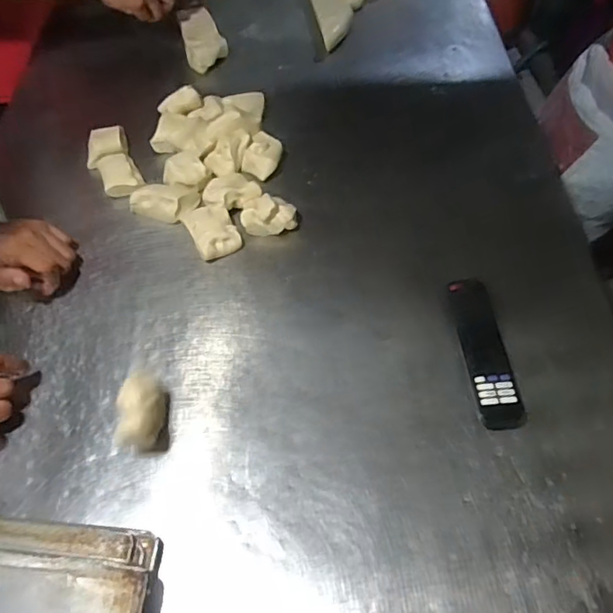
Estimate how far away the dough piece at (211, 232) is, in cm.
70.2
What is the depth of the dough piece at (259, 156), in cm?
76.8
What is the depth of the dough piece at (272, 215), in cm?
70.2
